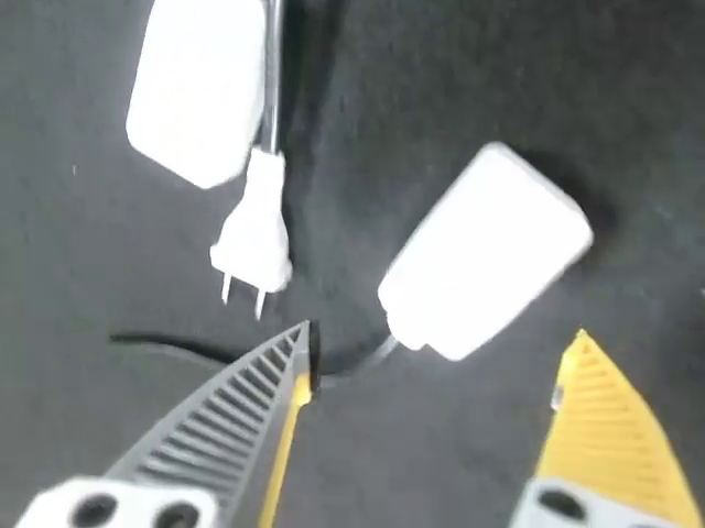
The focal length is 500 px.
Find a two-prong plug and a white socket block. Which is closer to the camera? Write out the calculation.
Two-prong plug: at (255, 235), depth ≈ 15.3 cm
White socket block: at (485, 270), depth ≈ 12.4 cm
Comparison: 12.4 < 15.3
Closer: white socket block
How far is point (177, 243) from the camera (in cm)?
17.6
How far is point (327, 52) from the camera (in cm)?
13.7
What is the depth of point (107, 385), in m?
0.215
